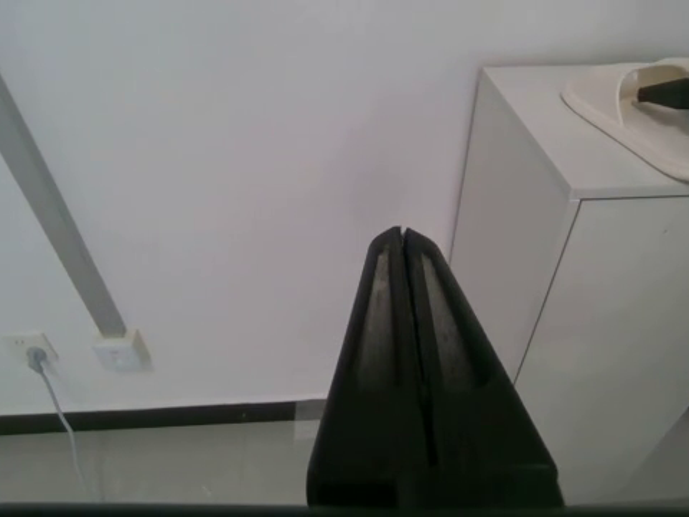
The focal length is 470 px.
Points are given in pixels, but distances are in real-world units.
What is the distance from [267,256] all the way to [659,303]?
52.0cm

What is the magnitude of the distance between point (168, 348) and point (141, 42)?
543 millimetres

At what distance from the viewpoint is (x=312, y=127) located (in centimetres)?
59.9

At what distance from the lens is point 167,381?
94.7cm

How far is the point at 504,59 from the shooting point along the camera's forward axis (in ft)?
1.790

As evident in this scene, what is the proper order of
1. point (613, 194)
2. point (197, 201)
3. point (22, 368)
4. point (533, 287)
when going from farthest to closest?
point (22, 368), point (197, 201), point (533, 287), point (613, 194)

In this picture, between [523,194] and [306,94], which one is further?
[306,94]

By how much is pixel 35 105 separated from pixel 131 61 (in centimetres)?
13.7

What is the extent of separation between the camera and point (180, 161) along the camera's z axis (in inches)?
24.55

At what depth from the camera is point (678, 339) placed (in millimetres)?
459

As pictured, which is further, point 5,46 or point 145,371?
point 145,371

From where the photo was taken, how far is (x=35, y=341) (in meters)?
0.857

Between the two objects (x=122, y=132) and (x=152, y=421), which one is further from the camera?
(x=152, y=421)

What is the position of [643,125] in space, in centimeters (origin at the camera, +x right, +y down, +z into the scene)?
(25.6, -11.4, 39.0)

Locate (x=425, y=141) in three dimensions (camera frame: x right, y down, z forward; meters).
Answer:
(0.107, -0.153, 0.613)

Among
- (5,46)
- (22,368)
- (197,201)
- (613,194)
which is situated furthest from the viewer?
(22,368)

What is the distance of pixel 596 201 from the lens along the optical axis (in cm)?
33.9

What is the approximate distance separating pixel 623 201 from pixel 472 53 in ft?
0.953

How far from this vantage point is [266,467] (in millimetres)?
980

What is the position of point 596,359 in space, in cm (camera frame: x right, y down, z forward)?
(25.8, 10.4, 46.7)

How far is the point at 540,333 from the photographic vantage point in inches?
17.02

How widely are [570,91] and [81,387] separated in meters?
0.993

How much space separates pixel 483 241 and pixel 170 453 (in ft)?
2.700
